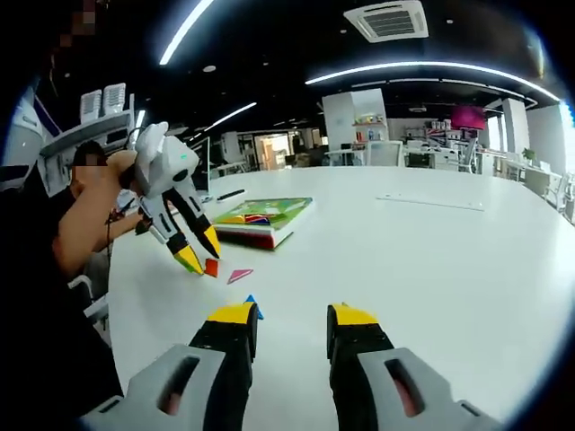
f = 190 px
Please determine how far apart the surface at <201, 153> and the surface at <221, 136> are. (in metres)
5.175
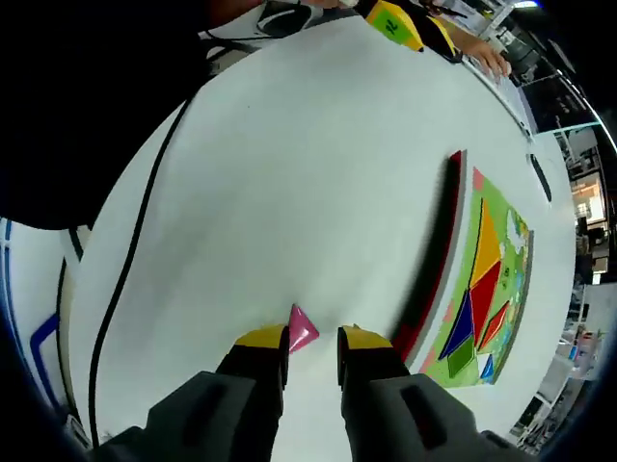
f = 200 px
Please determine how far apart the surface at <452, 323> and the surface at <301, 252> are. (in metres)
0.131
